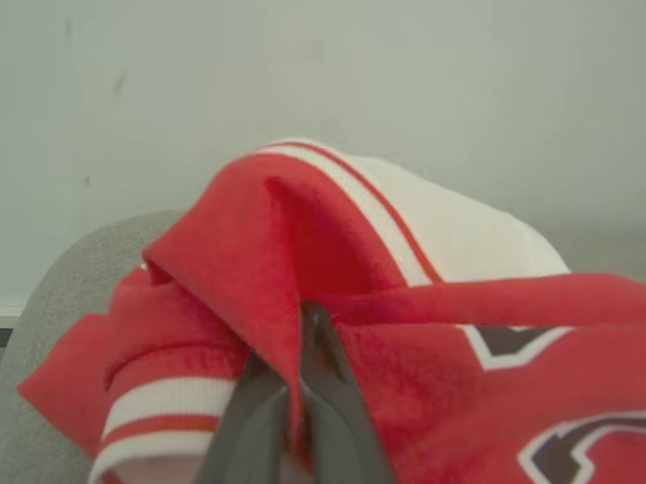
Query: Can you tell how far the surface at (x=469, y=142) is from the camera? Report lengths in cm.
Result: About 42.7 cm
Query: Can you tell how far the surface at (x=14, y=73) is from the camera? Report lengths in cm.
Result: About 32.7 cm
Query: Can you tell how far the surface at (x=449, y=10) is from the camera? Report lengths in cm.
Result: About 35.1 cm
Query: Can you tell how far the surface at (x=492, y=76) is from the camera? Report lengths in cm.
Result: About 38.9 cm
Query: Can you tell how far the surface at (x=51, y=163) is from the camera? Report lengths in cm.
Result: About 37.6 cm
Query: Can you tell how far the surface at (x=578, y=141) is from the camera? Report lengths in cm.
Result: About 44.4 cm
